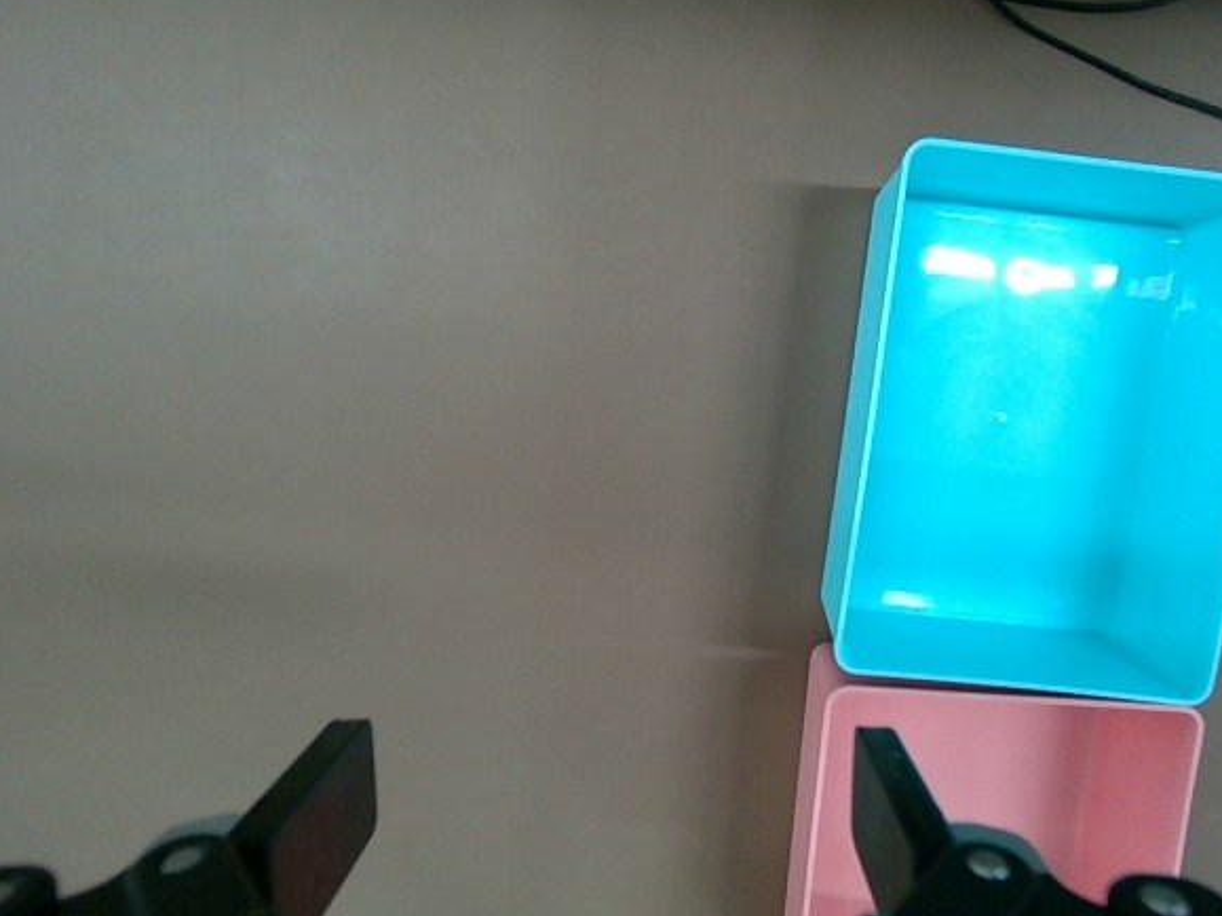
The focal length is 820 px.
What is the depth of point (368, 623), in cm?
60.1
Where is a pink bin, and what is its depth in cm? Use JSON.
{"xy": [1087, 779], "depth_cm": 62.0}
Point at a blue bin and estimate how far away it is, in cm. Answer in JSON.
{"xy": [1075, 321], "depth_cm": 58.4}
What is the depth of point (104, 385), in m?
0.578
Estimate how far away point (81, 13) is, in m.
0.547
